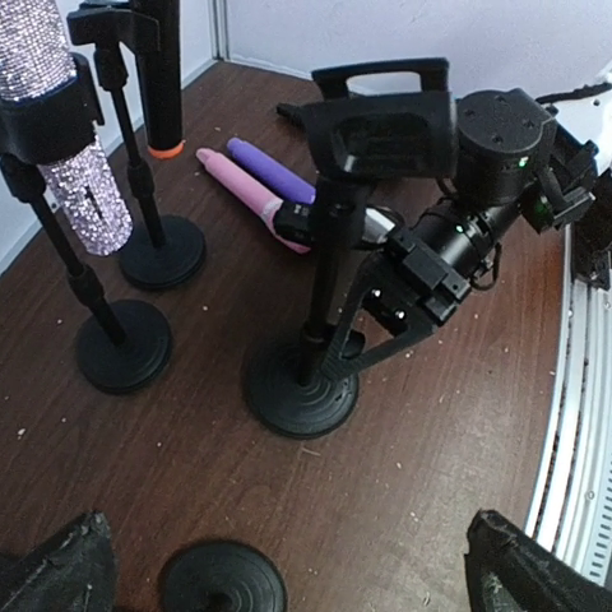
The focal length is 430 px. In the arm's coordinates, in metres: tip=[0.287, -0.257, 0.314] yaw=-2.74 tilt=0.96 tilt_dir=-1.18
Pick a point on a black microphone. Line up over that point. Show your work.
Black microphone: at (157, 66)
Spot straight below the gripper: (283, 547)
Error right in the image ≈ -0.098 m
Error up in the image ≈ 0.296 m
Image right, in the arm's axes = (cos(yaw), sin(yaw)) = (cos(-2.74), sin(-2.74)) = (-0.920, -0.391)
Image up, in the arm's axes = (-sin(yaw), cos(yaw)) = (0.391, -0.920)
Move = error right · image right + error up · image up = -0.098 · (-0.920, -0.391) + 0.296 · (0.391, -0.920) = (0.206, -0.234) m
New position = tip + move = (0.287, -0.257) + (0.206, -0.234) = (0.493, -0.491) m
Length of the move = √(0.206² + (-0.234)²) = 0.312 m
Lined up already (within 0.02 m)? 0.312 ≥ 0.02, so no
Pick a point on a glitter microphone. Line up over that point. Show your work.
Glitter microphone: at (18, 35)
Spot straight below the gripper: (283, 547)
Error right in the image ≈ -0.114 m
Error up in the image ≈ 0.162 m
Image right, in the arm's axes = (cos(yaw), sin(yaw)) = (cos(-2.74), sin(-2.74)) = (-0.920, -0.391)
Image up, in the arm's axes = (-sin(yaw), cos(yaw)) = (0.391, -0.920)
Move = error right · image right + error up · image up = -0.114 · (-0.920, -0.391) + 0.162 · (0.391, -0.920) = (0.168, -0.104) m
New position = tip + move = (0.287, -0.257) + (0.168, -0.104) = (0.455, -0.361) m
Length of the move = √(0.168² + (-0.104)²) = 0.198 m
Lined up already (within 0.02 m)? 0.198 ≥ 0.02, so no
